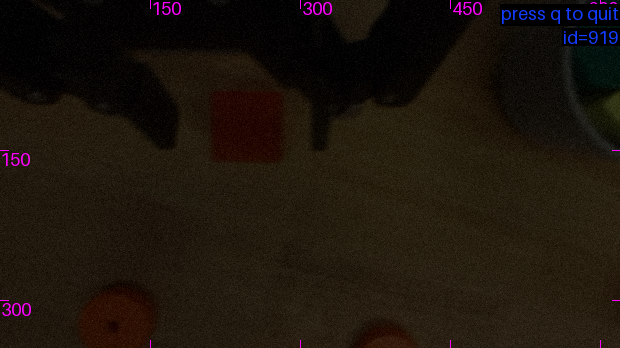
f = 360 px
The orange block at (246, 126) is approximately 3.3 centimetres in width.
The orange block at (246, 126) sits 16.3 centimetres from the camera.
